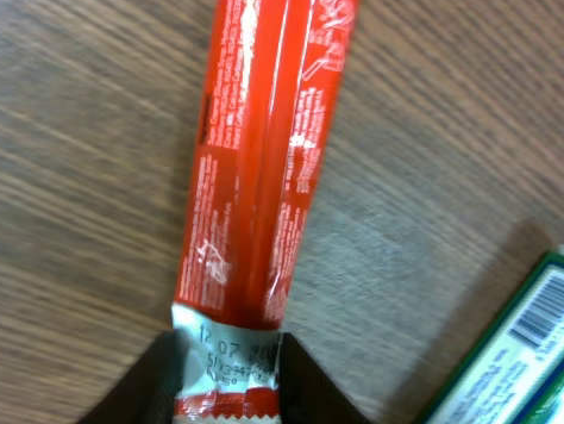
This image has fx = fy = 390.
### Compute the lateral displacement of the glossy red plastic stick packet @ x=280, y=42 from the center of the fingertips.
Right 10 millimeters.

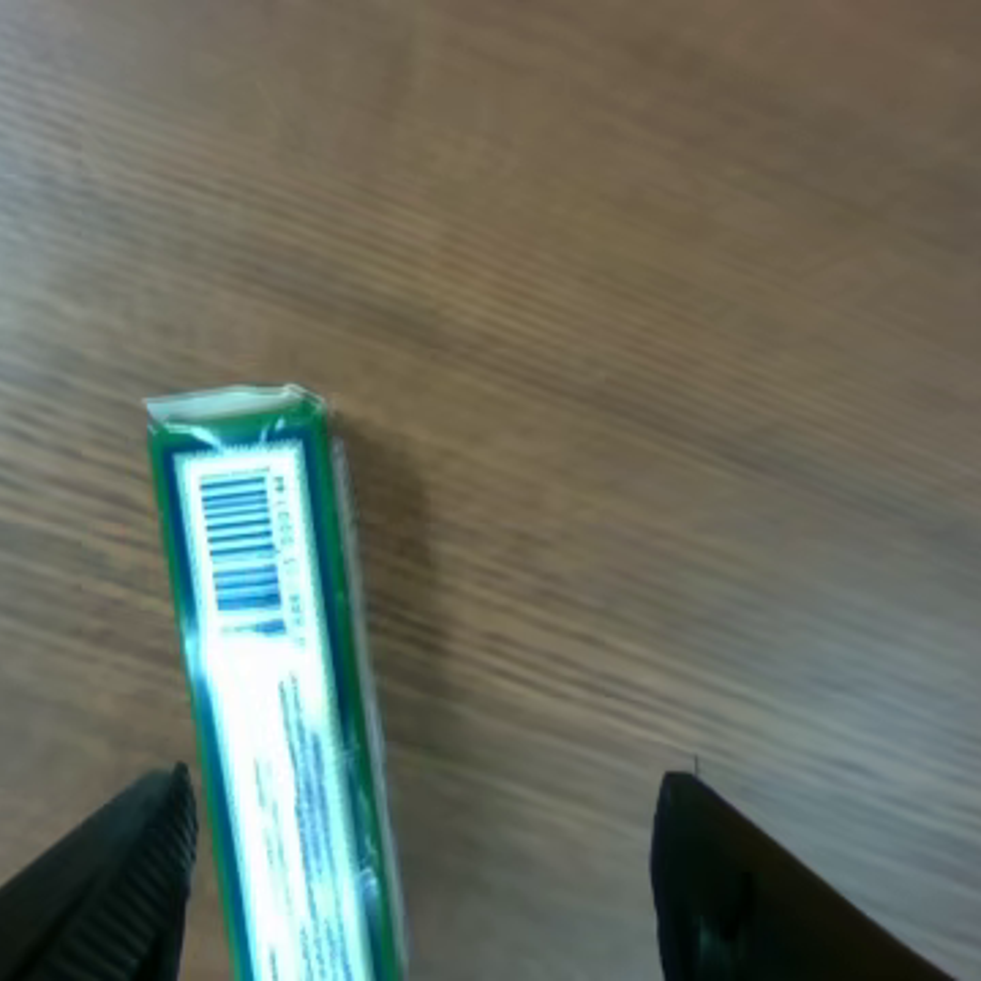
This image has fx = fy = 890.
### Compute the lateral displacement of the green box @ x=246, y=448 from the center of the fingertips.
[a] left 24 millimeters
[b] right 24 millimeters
[a] left 24 millimeters

